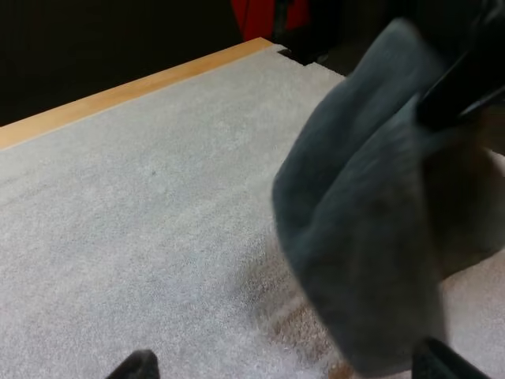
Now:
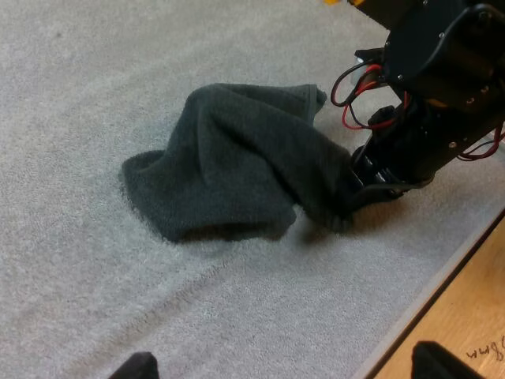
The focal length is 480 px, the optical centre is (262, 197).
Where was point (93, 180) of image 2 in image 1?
[187, 305]
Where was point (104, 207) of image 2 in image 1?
[198, 331]
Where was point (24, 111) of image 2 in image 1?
[127, 245]
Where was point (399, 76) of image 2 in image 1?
moved
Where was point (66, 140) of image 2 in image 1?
[163, 269]
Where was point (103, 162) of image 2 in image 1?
[196, 287]
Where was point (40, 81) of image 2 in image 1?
[139, 216]
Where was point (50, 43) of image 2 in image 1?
[146, 181]
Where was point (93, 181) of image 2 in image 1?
[187, 306]
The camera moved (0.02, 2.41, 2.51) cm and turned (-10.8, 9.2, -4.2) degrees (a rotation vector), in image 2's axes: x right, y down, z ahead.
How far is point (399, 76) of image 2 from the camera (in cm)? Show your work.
In image 1: it moved, so can't triangulate
Depth ≈ 28.9 cm
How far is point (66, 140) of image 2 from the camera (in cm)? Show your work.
In image 1: (163, 269)
Lens distortion: small
Corrected for the turn = (163, 269) rotated by (10.8, -9.2, 4.2) degrees = (78, 168)
Shift in y = 168 − 140 = 28 px
Pixels from centre = 168 − 197 = -29 px
Depth = (focal length × move down − pixels from centre × move ahead) ÷ shift = (480 × 2.41 − (-29) × 2.51) ÷ 28 = (1156.8 − (-72.79)) ÷ 28 = 1229.59 ÷ 28 = 43.9 cm
